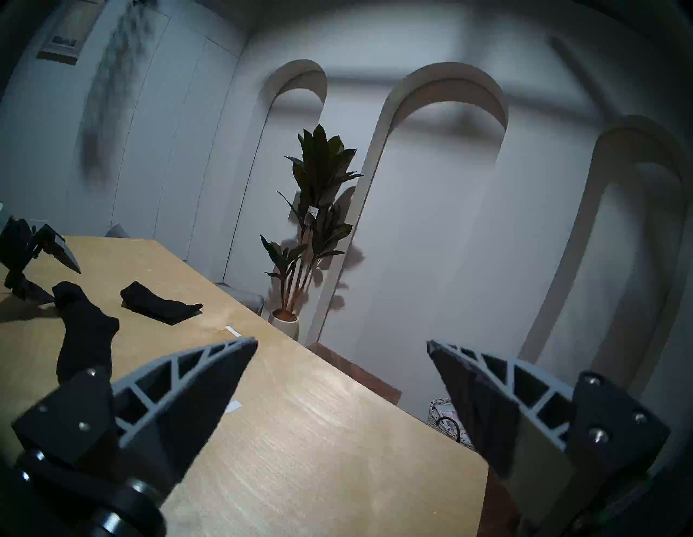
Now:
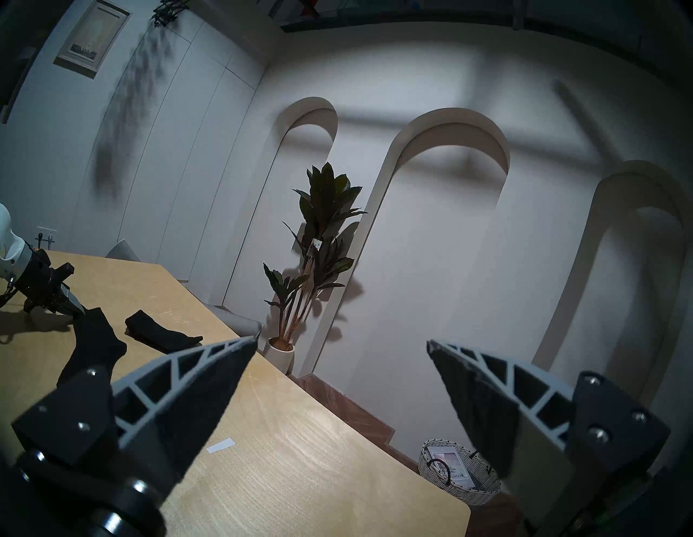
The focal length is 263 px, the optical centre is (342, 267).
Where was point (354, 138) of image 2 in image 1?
[345, 99]
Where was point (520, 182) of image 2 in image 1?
[519, 138]
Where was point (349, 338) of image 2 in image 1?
[352, 305]
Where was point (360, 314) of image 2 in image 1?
[361, 280]
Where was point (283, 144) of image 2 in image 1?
[271, 111]
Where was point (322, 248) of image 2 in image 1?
[319, 215]
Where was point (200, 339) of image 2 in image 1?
[200, 307]
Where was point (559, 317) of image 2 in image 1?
[562, 274]
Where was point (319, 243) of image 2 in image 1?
[315, 210]
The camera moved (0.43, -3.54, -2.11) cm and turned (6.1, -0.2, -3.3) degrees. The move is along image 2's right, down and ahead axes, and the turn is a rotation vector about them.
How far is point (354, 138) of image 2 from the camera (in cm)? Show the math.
Same point in image 1: (345, 99)
Lens distortion: too large to triangulate
Estimated depth ≈ 196.6 cm
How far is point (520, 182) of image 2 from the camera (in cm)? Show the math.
Same point in image 1: (519, 138)
Lens distortion: too large to triangulate
Estimated depth ≈ 140.1 cm
